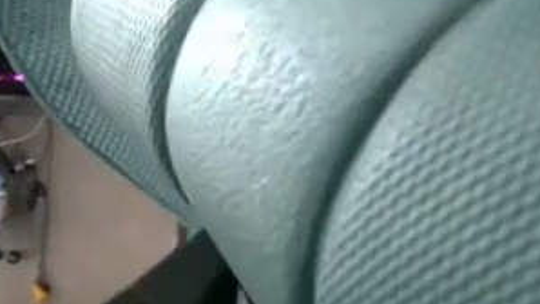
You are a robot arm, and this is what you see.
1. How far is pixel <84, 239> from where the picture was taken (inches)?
100.6in
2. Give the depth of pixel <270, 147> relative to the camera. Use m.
0.073m
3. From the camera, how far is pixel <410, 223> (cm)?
6.1cm
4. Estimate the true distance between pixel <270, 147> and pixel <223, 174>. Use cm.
1.0cm
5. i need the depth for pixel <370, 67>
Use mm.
68mm
